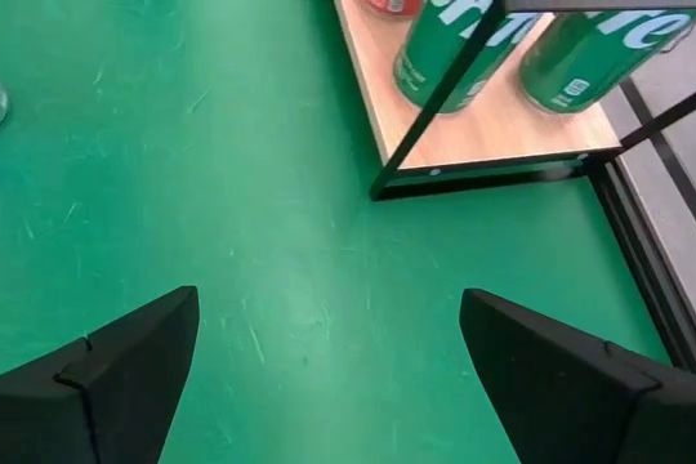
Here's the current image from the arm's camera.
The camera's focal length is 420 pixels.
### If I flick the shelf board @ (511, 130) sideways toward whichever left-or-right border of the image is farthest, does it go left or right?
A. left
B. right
A

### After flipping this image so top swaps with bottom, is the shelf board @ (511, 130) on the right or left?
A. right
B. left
A

